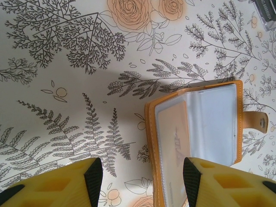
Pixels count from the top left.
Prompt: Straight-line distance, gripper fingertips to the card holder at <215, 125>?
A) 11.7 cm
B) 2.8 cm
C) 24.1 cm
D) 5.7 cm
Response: A)

